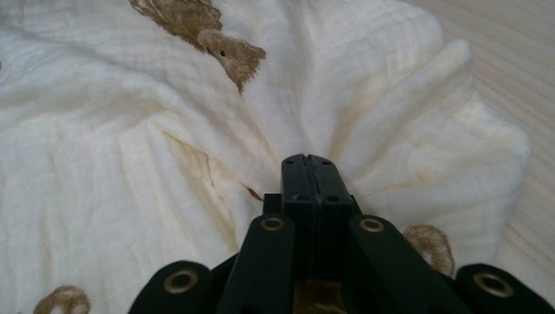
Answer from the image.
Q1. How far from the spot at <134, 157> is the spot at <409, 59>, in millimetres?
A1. Somewhere around 118 millimetres.

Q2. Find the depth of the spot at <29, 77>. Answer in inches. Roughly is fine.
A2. Its depth is about 5 inches.

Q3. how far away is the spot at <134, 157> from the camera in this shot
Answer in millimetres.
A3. 113 millimetres.

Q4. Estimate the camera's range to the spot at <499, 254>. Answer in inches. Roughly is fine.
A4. Maybe 4 inches.

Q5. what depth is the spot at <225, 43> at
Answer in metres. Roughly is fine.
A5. The depth is 0.13 metres.

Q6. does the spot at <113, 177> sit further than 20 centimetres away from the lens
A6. No

